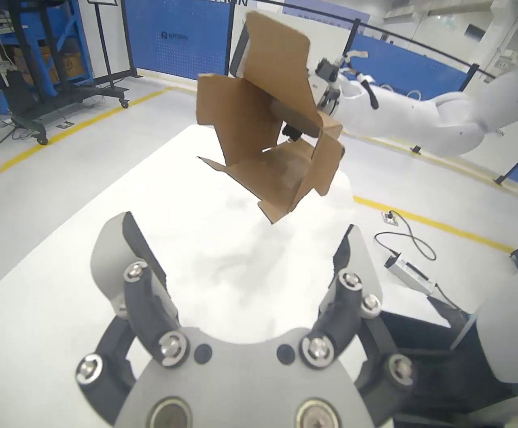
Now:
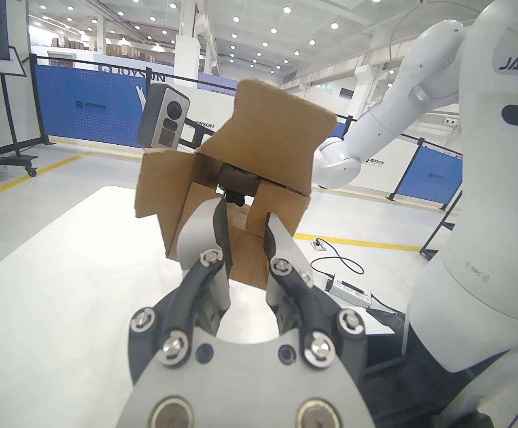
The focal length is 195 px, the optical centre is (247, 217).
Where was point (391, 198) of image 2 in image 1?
[498, 182]
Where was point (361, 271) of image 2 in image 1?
[433, 257]
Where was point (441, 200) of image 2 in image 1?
out of view
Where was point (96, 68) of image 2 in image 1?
out of view
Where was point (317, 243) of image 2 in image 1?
[389, 215]
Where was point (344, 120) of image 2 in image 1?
[467, 69]
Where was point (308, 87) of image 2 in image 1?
[424, 17]
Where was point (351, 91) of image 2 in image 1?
[481, 31]
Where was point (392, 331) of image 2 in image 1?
[449, 325]
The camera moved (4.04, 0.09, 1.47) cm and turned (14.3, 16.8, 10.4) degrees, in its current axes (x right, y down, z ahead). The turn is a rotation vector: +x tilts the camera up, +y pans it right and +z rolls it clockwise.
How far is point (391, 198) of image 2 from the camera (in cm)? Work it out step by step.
Match in image 1: (498, 182)
Lens distortion: too large to triangulate
Estimated depth ≈ 356.9 cm
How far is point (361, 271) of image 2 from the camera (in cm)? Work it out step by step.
Match in image 1: (433, 257)
Lens distortion: too large to triangulate
Estimated depth ≈ 156.8 cm
